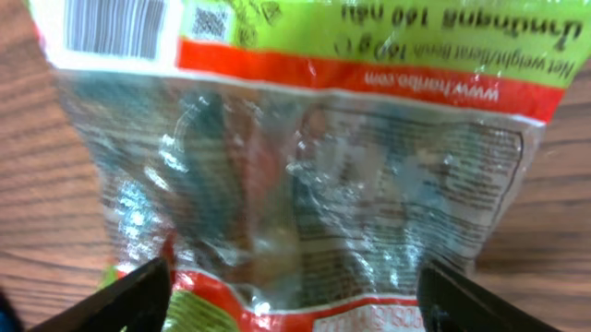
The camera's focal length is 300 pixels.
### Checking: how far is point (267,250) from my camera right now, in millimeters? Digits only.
103

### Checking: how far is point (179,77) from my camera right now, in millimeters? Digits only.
93

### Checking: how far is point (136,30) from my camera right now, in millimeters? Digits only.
91

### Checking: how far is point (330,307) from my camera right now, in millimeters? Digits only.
106

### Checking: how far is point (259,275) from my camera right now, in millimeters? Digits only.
106

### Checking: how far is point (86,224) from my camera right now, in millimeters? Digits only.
129

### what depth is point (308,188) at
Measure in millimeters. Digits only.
93

